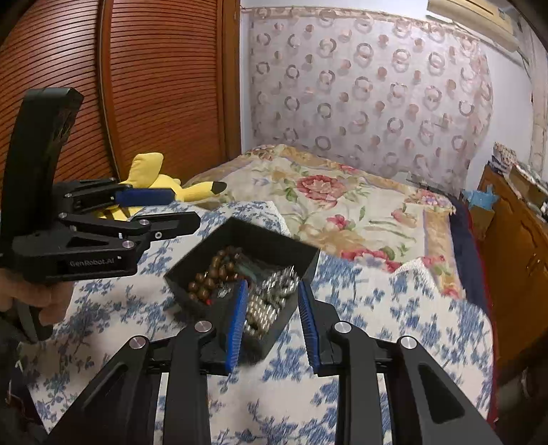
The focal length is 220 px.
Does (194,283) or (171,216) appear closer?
(171,216)

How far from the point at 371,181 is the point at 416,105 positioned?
3.282 feet

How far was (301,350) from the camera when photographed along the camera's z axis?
202 millimetres

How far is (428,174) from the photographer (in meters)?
1.59

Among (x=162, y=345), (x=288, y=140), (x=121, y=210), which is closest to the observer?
(x=162, y=345)

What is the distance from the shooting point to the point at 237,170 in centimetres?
113.7

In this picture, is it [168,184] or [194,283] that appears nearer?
[194,283]

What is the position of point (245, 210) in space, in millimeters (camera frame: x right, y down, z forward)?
(-99, -42, 773)

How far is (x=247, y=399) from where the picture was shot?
0.519ft

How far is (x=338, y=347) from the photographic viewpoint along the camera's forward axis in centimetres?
6.9

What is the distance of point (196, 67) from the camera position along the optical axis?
2.949ft

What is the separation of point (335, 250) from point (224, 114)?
1.05m

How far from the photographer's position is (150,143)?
84.4 cm

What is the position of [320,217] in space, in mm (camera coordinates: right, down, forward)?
(185, -20, 865)

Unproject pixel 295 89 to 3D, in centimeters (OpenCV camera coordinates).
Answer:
(20.1, -125.0, 179.4)

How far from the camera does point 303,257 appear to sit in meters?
0.26

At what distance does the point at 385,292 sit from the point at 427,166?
6.200 feet

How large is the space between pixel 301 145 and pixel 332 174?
99.3cm

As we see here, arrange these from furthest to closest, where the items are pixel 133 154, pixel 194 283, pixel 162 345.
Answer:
pixel 133 154 → pixel 194 283 → pixel 162 345

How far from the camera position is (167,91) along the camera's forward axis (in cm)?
81.3

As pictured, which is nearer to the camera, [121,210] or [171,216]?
[171,216]

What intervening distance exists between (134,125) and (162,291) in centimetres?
82.4

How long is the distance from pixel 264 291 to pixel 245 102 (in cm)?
226.8
